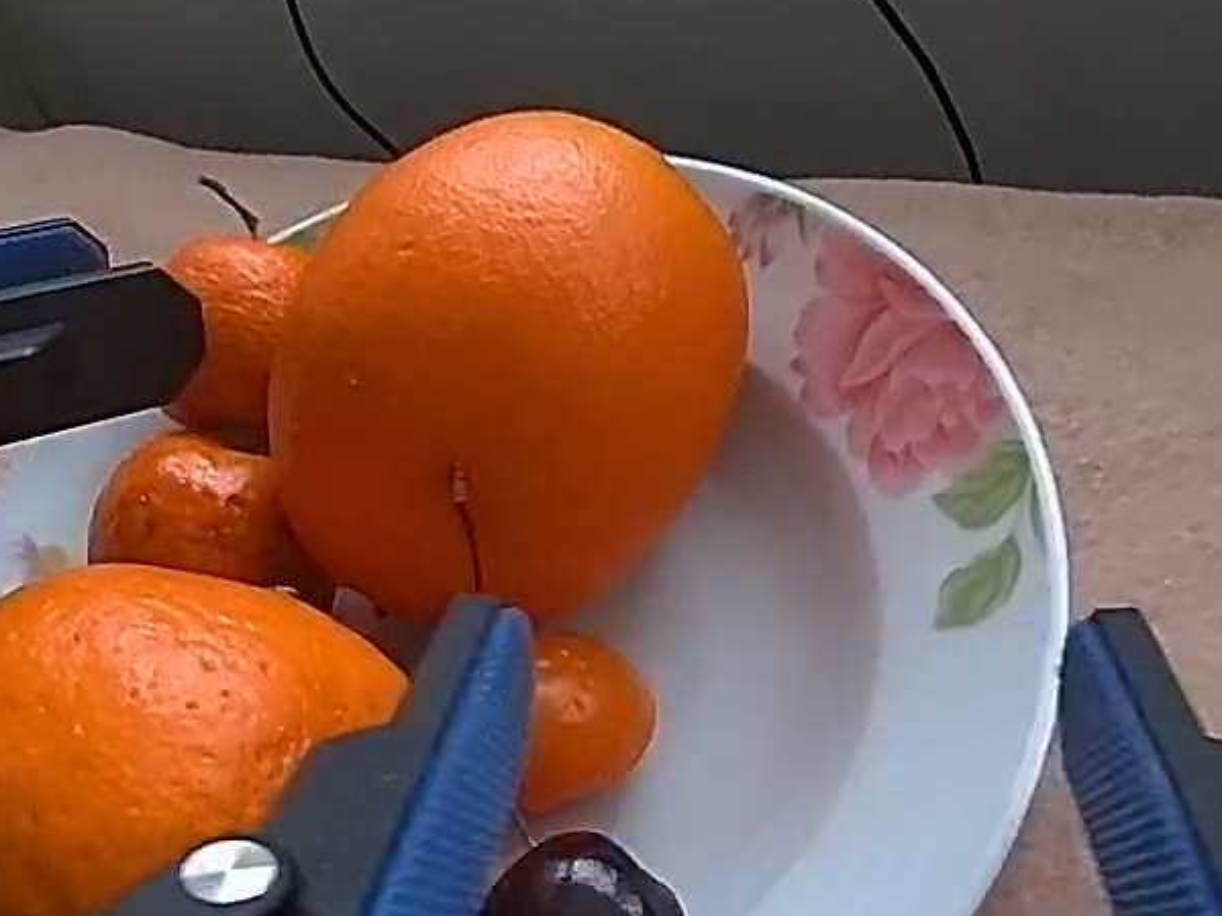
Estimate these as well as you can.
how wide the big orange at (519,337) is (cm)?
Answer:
I'd estimate 6.2 cm.
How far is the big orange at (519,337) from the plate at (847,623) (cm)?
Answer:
It's about 6.0 cm.
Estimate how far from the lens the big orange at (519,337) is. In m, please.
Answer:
I'd estimate 0.153 m.
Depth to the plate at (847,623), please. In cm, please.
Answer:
Maybe 17.0 cm.
